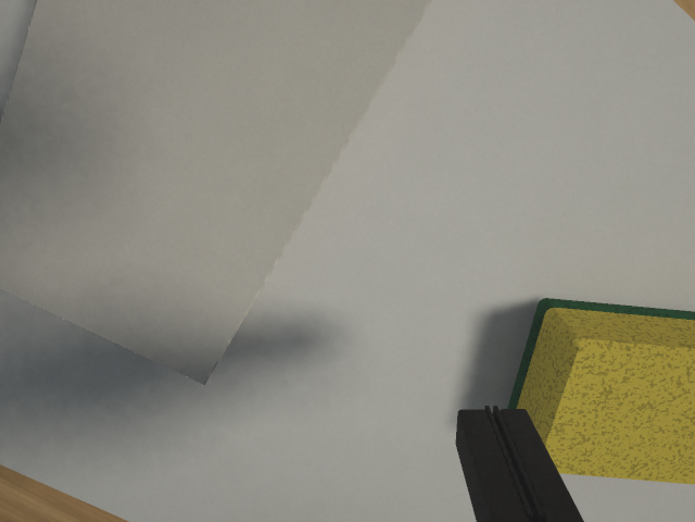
Input: How far apart, point to point, are the sponge at 611,389 and pixel 33,410?
Output: 22.3 cm
Input: How far do you reckon pixel 194,122 is from pixel 99,507?
Output: 19.3 cm
Input: Depth estimate for the sponge at 611,389, please.
Output: 14.8 cm
Input: From where this photo was taken, how far away is pixel 147,447?
Output: 20.0 cm
Input: Estimate the true distance between pixel 66,113 and pixel 466,122.
Output: 11.6 cm
Input: Give me the range from the camera to pixel 66,113.
Output: 12.5 cm
Input: What's the range from the camera to pixel 466,122?
Output: 14.5 cm
